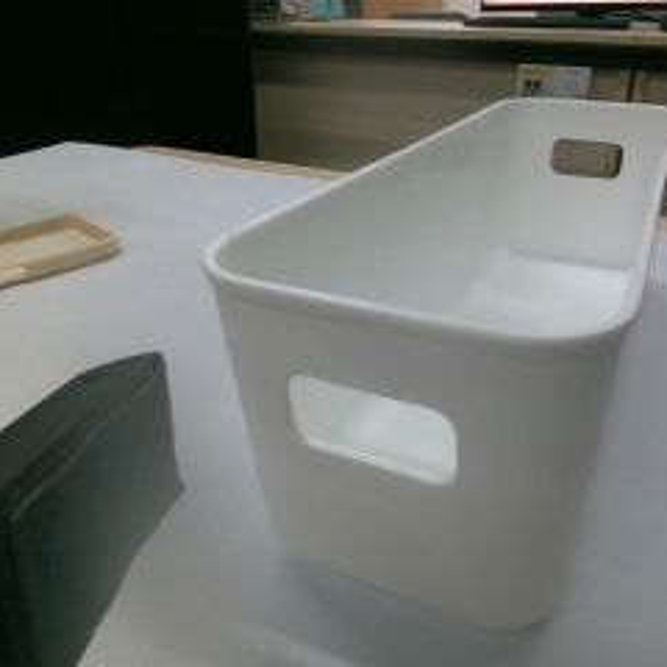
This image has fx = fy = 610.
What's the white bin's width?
~3.5 in
